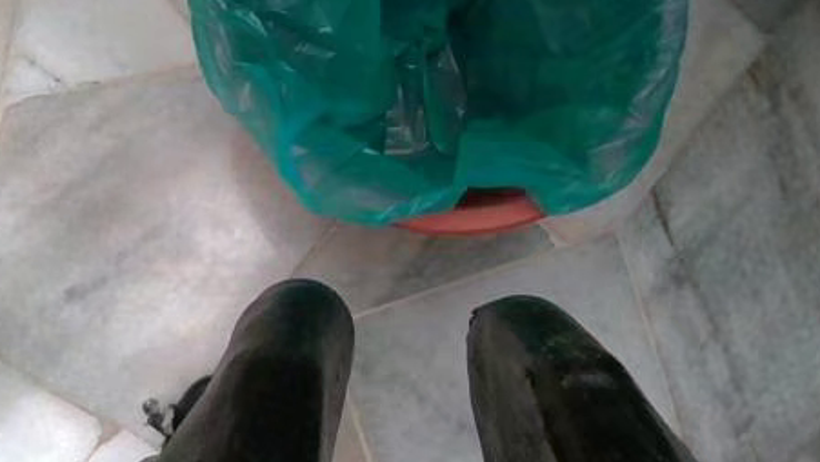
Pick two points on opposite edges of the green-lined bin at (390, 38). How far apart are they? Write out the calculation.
True span ≈ 26.8 cm
Endpoints: (193, 38), (684, 38)
Span in the image = 684 − 193 = 491 px
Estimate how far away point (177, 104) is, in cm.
63.9
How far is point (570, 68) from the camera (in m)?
0.48
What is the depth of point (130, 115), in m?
0.64
